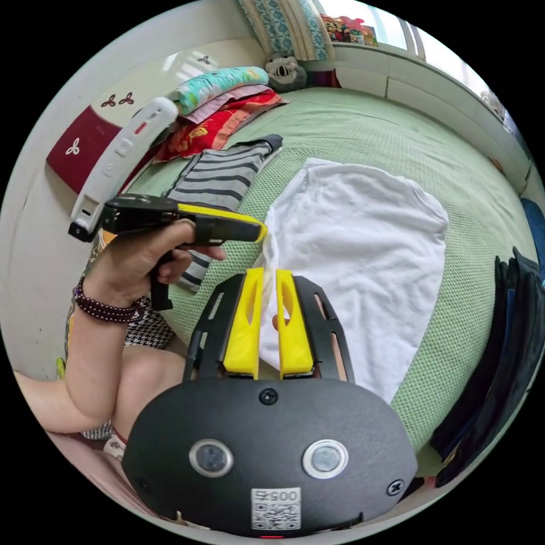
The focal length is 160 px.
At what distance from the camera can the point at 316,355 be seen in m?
0.063

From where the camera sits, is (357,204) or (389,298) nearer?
(389,298)

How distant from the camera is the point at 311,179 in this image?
0.837ft

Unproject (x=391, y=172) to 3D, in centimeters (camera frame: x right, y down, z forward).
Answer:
(26.6, -23.3, 25.5)

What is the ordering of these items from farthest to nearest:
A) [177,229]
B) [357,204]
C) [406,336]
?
[357,204] > [406,336] > [177,229]

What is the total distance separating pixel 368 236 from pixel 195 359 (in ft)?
0.900

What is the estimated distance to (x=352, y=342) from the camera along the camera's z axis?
191mm

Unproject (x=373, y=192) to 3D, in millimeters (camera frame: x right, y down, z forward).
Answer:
(176, -147, 226)

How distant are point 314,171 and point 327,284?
20.5 centimetres

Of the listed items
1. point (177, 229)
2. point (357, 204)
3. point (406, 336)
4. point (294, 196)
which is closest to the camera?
point (177, 229)

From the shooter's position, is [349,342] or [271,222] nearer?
[349,342]

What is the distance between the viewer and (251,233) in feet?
0.507

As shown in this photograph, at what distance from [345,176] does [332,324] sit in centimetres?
27.0

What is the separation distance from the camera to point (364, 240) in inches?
9.03

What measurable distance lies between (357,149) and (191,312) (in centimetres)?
54.9

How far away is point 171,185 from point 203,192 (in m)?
0.171

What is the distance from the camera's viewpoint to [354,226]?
0.240 m

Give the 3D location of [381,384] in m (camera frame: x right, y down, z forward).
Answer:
(0.147, 0.148, 0.156)

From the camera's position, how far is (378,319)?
0.631 ft

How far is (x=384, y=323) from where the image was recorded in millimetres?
188

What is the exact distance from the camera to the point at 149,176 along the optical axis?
1.839 ft

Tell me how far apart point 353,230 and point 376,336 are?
0.169 metres

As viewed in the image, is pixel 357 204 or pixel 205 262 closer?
pixel 357 204
